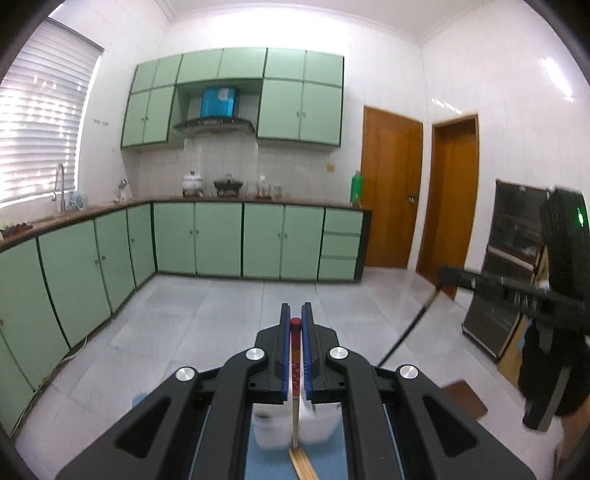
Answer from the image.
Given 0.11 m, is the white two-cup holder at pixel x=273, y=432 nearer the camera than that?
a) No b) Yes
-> a)
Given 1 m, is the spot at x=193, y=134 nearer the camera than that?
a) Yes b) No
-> b)
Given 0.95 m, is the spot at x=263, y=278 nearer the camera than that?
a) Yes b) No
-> b)
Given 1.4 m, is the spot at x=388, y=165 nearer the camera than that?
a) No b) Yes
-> a)
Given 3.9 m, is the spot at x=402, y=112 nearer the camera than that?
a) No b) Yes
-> b)
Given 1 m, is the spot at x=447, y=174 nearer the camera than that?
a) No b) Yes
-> a)
